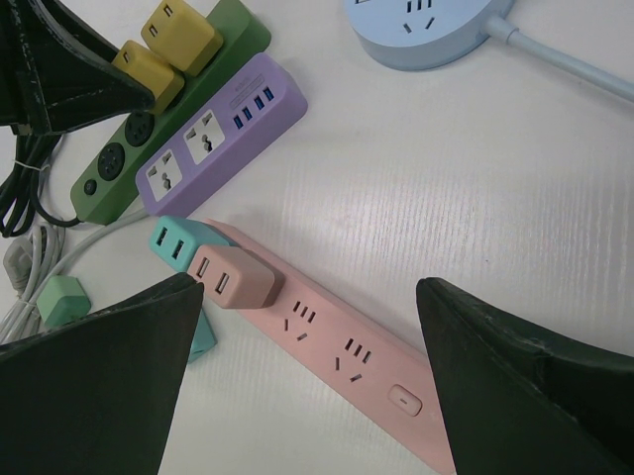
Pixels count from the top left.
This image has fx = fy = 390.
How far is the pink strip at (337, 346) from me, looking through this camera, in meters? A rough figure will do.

0.23 metres

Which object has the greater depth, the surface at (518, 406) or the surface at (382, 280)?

the surface at (382, 280)

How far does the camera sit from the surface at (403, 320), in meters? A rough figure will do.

0.24 metres

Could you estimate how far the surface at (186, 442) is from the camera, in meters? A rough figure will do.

0.31 metres

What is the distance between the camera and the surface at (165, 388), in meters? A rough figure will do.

0.12 metres

